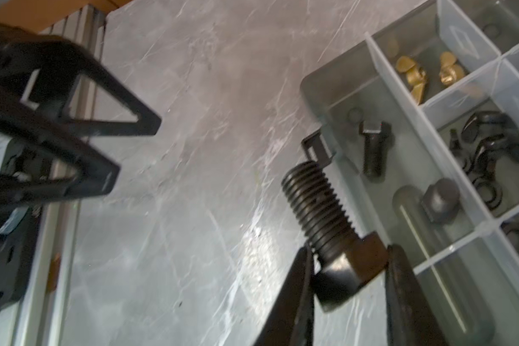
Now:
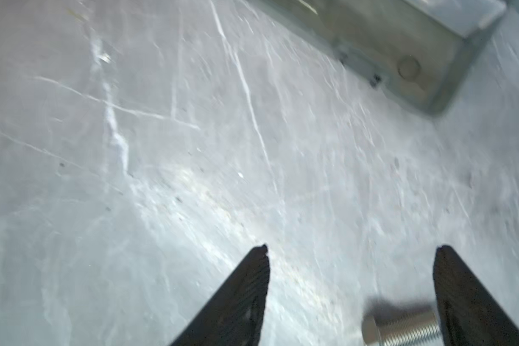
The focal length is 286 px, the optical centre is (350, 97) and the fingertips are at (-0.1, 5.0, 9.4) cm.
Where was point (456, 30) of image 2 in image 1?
out of view
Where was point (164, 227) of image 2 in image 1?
out of view
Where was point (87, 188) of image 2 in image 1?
[182, 344]
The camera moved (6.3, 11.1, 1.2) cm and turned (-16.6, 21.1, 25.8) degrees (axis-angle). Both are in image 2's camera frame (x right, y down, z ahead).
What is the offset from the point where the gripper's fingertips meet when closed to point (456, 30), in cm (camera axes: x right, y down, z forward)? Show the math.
In image 1: out of view, so can't triangulate
Depth ≈ 19.8 cm
Right of the camera ≈ 7.3 cm
Down from the camera ≈ -4.4 cm
From the fingertips = (right, down, depth) - fingertips = (7.3, -4.4, 19.8) - (-0.1, 5.0, 9.4) = (7.4, -9.4, 10.4) cm
Would closing now pinch that exact spot? no
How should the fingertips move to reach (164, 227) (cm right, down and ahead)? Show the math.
In image 1: out of view, so can't triangulate
Depth ≈ 20.6 cm
Right of the camera ≈ -13.4 cm
Down from the camera ≈ 8.8 cm
From the fingertips = (right, down, depth) - fingertips = (-13.4, 8.8, 20.6) - (-0.1, 5.0, 9.4) = (-13.3, 3.8, 11.2) cm
Would closing now pinch that exact spot? no
